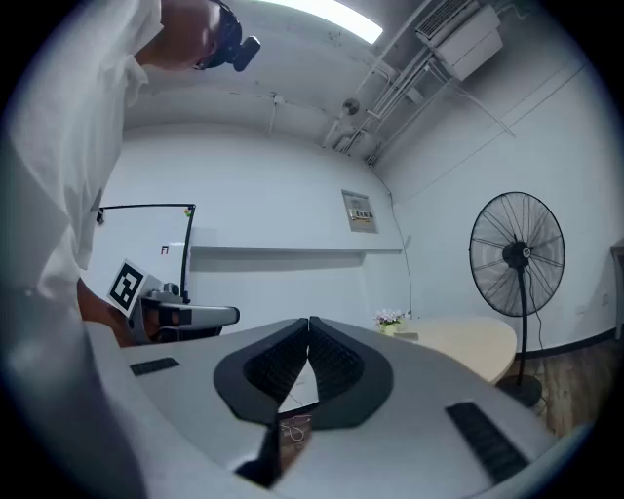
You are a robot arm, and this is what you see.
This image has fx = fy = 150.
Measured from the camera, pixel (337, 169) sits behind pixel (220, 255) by 0.73 meters.
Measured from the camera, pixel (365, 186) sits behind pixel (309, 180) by 0.38 meters.
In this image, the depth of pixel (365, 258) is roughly 1.56 meters.
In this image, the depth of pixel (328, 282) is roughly 1.38 meters.
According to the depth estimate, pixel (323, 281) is 1.36 meters from the camera.
